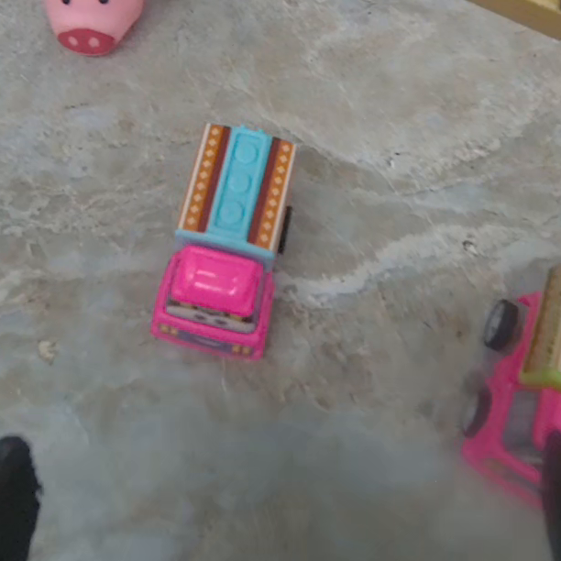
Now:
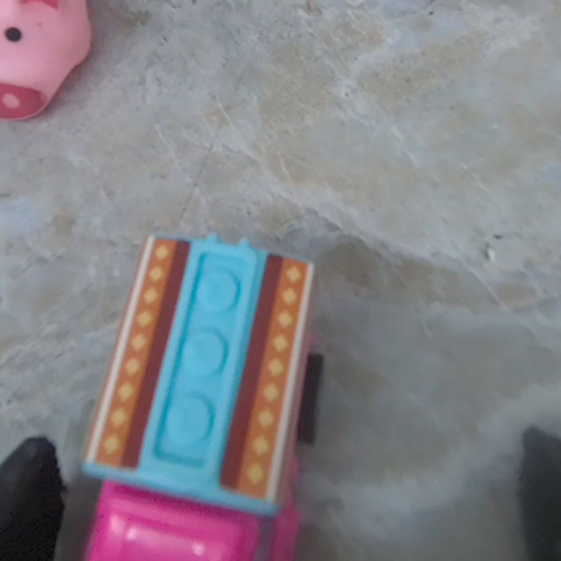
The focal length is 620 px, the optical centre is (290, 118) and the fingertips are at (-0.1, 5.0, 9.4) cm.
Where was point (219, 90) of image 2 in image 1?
[228, 49]
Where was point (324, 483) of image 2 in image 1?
[287, 277]
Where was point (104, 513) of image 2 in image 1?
[184, 256]
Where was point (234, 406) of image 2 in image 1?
[255, 207]
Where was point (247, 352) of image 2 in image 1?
[261, 183]
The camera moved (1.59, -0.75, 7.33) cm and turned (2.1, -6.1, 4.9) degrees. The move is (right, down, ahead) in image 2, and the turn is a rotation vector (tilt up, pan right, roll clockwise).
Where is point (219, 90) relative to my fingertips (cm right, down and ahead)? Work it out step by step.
In image 1: (228, 49)
Lens distortion: small
With the camera's turn undone = (228, 49) rotated by (-2.1, 6.1, -4.9) degrees = (290, 75)
Parallax in x = 290 - 219 = 71 px
Pixels from centre = 290 - 290 = 0 px
Depth = (focal length * move right - pixels from centre * move ahead) / parallax = (620 * 1.59 - 0 * 7.33) / 71 = (985.8 - 0) / 71 = 985.8 / 71 = 13.9 cm
Right of the camera = (x - centre x) * depth / focal length = (219 - 290) * 13.9 / 620 = -1.6 cm
Down from the camera = (y - centre y) * depth / focal length = (90 - 118) * 13.9 / 620 = -0.6 cm
From the fingertips = (right, down, depth) - fingertips = (-1.6, -0.6, 13.9) - (-0.1, 5.0, 9.4) = (-1.5, -5.6, 4.5) cm
Between the fingers? no
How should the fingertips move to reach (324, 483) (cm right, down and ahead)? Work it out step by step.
In image 1: (287, 277)
Lens distortion: small
With the camera's turn undone = (287, 277) rotated by (-2.1, 6.1, -4.9) degrees = (368, 299)
Parallax in y = 299 - 483 = -184 px
Pixels from centre = 299 - 118 = 181 px
Depth = (focal length * move down - pixels from centre * move ahead) / parallax = (620 * (-0.75) - 181 * 7.33) / (-184) = (-465 - 1326.73) / (-184) = -1791.73 / (-184) = 9.7 cm
Right of the camera: about 0.5 cm
Down from the camera: about 5.4 cm
From the fingertips = (right, down, depth) - fingertips = (0.5, 5.4, 9.7) - (-0.1, 5.0, 9.4) = (0.6, 0.4, 0.3) cm
Between the fingers? yes
